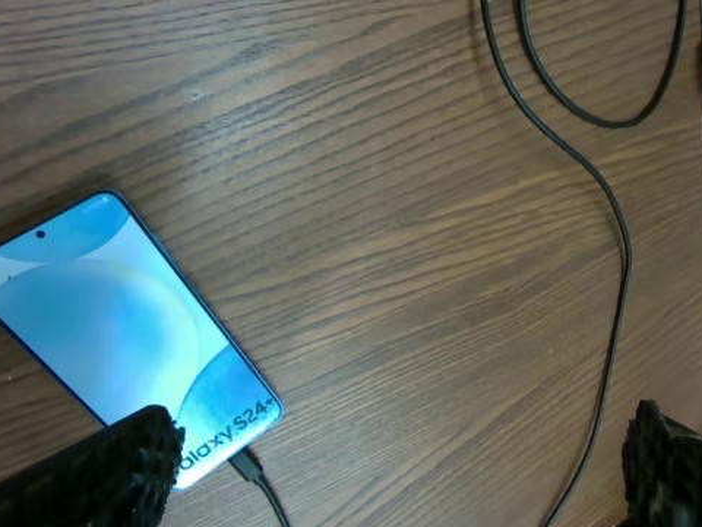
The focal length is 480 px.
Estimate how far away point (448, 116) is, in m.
0.305
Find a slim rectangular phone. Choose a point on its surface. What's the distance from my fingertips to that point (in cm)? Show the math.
Where the fingertips would meet: at (403, 432), depth ≈ 9.5 cm
Slim rectangular phone: at (111, 325), depth ≈ 23.5 cm
Ahead = object depth - fingertip depth = 23.5 - 9.5 = 14.0 cm
Right of the fingertips ≈ -14.6 cm
Down from the fingertips ≈ -0.3 cm
Straight-line distance = √(ahead² + right² + down²) = √(14.0² + (-14.6)² + (-0.3)²) = 20.2 cm
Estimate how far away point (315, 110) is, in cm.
26.8
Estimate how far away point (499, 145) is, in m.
0.326
